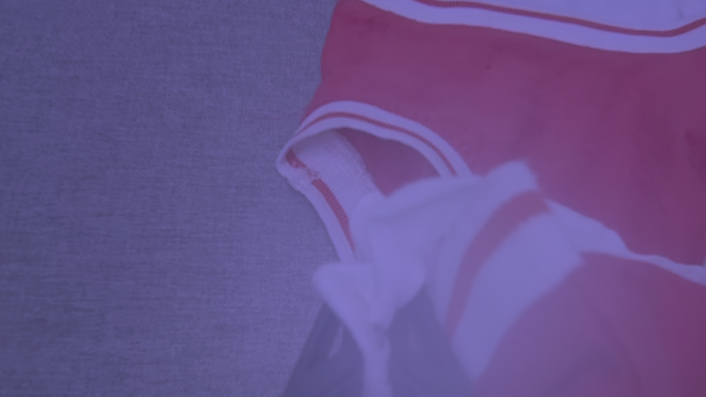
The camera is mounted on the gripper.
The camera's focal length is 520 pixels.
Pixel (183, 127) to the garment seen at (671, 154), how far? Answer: 166 mm
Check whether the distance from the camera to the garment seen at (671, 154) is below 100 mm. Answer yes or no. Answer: No.
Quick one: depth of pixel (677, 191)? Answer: Approximately 162 mm.
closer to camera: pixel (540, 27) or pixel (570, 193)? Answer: pixel (570, 193)
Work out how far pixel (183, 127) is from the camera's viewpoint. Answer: 183 mm.
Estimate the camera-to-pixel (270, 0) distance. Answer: Estimated at 228 mm.
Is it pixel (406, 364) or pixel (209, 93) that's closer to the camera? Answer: Pixel (406, 364).
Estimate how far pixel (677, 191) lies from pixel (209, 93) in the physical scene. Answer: About 164 mm.
